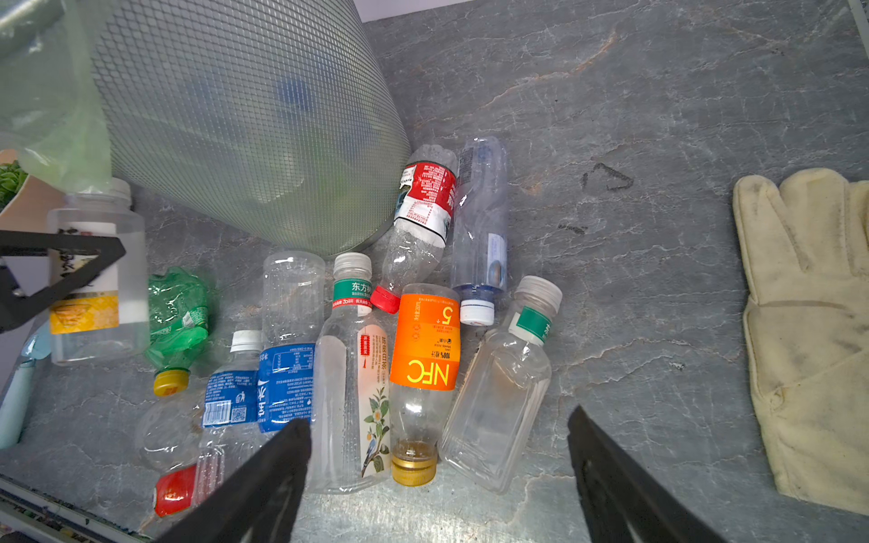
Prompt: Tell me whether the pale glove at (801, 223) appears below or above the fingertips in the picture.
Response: Above

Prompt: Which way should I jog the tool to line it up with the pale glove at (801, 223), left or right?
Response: Right

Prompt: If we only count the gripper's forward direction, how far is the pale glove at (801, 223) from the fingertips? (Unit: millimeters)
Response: Approximately 179 mm

